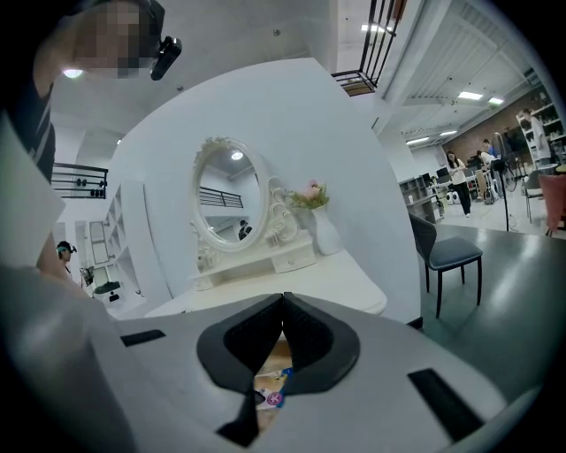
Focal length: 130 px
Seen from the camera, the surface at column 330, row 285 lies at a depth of thirty centimetres.
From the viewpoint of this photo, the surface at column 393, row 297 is fifty-five centimetres away.
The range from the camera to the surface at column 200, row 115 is seventy-five centimetres.
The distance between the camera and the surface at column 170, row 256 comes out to eighty-nine centimetres.
